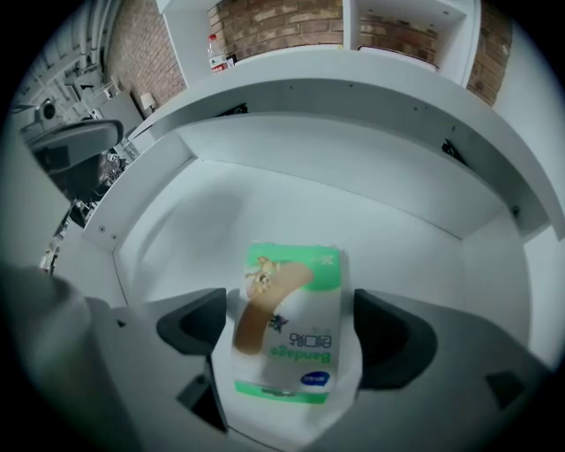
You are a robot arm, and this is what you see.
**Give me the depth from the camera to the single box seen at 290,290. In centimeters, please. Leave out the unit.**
8.8

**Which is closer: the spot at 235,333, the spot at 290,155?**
spot at 235,333

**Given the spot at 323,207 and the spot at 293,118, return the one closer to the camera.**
spot at 293,118

